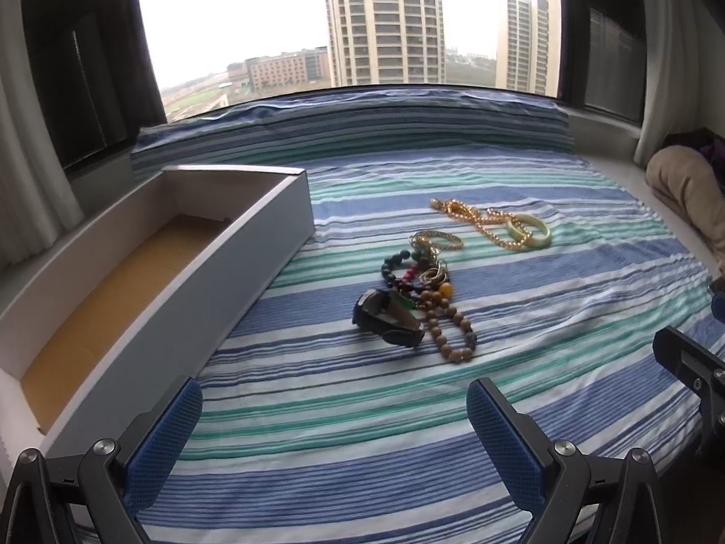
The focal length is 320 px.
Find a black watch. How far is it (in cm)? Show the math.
Position in the image: (404, 333)
Opposite edges: (357, 301), (424, 335)
Span in pixels = √((424 - 357)² + (335 - 301)²) = 75 px
Physical span ≈ 7.4 cm
Depth = focal length · physical span / span in pixels = 320 · 7.4 / 75 = 31.6 cm
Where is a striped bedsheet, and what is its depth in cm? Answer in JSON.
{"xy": [333, 474], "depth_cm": 22.8}
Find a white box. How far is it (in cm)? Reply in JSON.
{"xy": [177, 333], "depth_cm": 26.9}
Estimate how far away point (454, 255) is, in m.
0.404
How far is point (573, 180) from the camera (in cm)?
54.9
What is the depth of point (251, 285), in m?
0.363
